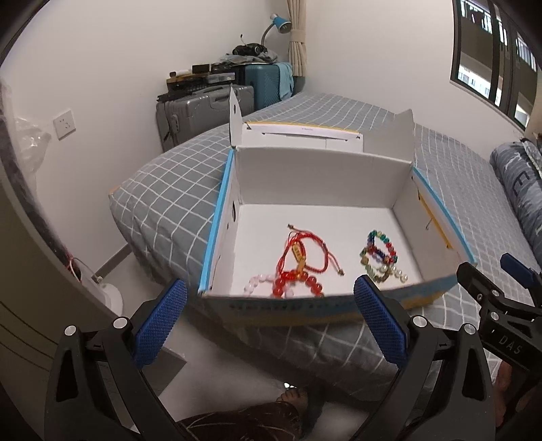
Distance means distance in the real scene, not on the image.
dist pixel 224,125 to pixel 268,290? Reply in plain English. Around 679 mm.
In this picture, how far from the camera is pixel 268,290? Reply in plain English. About 276 mm.
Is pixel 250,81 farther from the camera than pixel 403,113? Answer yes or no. yes
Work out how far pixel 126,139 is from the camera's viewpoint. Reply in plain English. Approximately 710 mm.
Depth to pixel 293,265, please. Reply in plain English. 306 mm from the camera.
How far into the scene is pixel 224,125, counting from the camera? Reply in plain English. It's roughly 734 mm from the lens.
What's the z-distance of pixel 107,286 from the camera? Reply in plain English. 762 mm, roughly.
